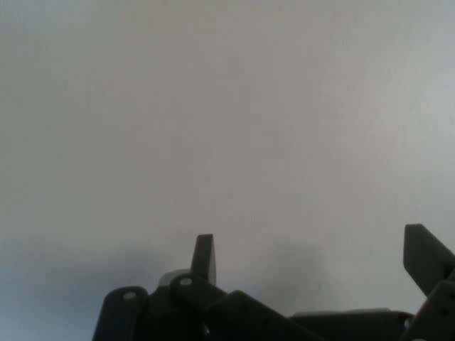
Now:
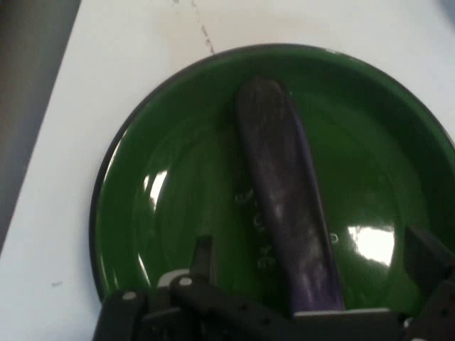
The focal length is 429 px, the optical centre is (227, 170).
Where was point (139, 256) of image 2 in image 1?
out of view
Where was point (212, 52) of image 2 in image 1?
out of view
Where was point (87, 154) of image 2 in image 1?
out of view
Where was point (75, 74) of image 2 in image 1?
out of view
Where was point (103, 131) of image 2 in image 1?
out of view
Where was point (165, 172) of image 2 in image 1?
out of view
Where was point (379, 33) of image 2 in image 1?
out of view
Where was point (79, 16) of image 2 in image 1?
out of view
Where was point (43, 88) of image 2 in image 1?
out of view
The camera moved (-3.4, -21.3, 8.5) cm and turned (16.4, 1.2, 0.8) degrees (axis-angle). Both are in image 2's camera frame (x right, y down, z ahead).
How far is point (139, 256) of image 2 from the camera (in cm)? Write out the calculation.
In image 1: out of view, so can't triangulate
Depth by eye ≈ 26.1 cm
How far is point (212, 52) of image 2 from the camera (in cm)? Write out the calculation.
In image 1: out of view, so can't triangulate
Depth by eye ≈ 32.0 cm
